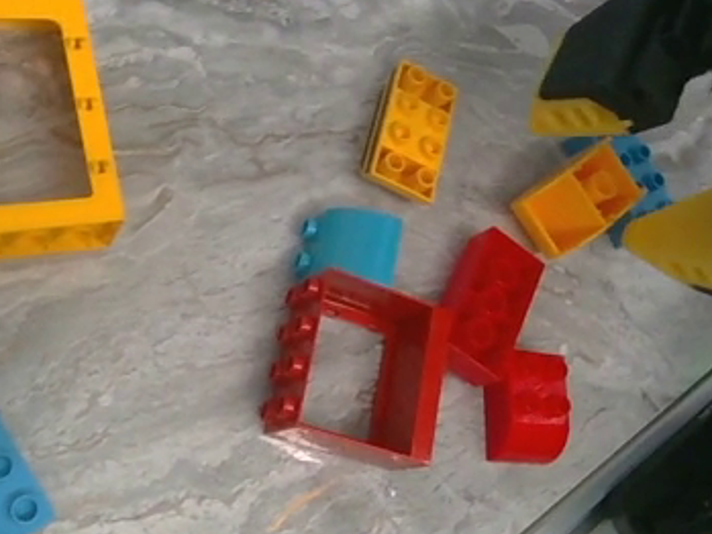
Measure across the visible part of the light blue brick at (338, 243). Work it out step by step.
Real span ≈ 4.0 cm
Edges: (302, 241), (398, 248)
Span in the image = √((398 − 302)² + (248 − 241)²) = 96 px
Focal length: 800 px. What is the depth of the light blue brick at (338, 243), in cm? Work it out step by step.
Distance = focal length × real span ÷ span in the image = 800 × 4.0 ÷ 96 = 33.3 cm
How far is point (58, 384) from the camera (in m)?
0.290
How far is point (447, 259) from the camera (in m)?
0.372
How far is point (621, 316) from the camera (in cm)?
40.5
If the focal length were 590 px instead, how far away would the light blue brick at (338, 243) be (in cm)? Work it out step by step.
Distance = focal length × real span ÷ span in the image = 590 × 4.0 ÷ 96 = 24.6 cm
